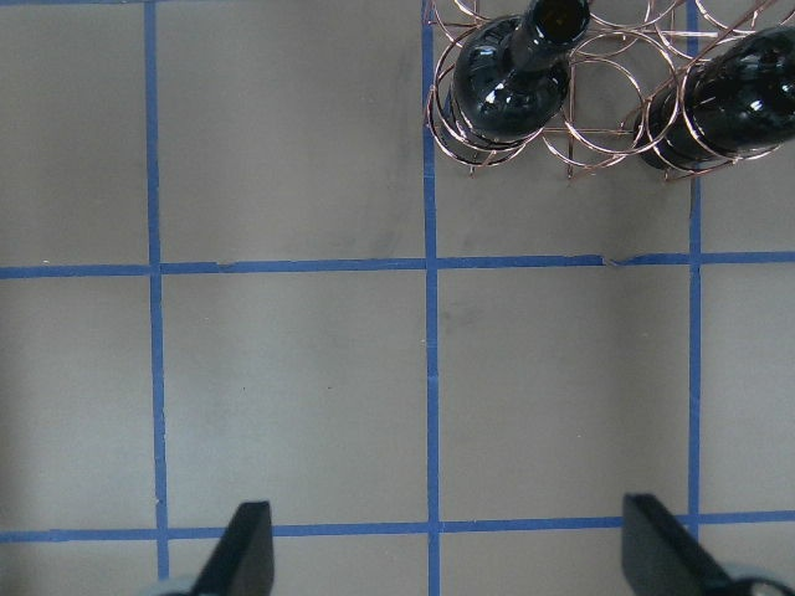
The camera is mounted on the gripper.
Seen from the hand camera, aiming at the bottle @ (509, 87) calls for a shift up.
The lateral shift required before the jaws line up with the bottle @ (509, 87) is 5.0 cm right.
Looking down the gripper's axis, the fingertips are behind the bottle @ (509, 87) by 18.2 cm.
